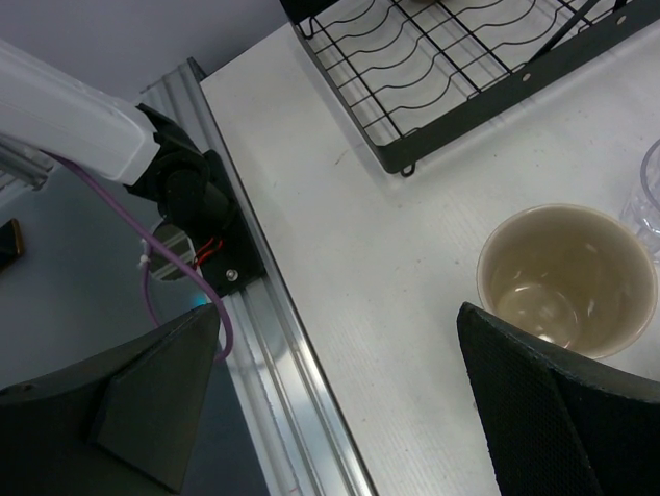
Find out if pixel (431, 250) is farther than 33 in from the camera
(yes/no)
no

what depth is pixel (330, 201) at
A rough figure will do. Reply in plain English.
Along the camera's viewing axis, pixel (330, 201) is 18 in out.

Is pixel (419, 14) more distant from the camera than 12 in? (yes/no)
yes

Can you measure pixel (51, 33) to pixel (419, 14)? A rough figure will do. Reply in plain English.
The Euclidean distance from pixel (51, 33) to pixel (419, 14) measures 18 in.

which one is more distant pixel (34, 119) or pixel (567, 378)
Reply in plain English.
Out of pixel (34, 119) and pixel (567, 378), the one further from the camera is pixel (34, 119).

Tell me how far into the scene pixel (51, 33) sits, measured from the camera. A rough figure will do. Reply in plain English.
The estimated depth of pixel (51, 33) from the camera is 21 in.

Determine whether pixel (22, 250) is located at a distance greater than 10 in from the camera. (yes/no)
yes

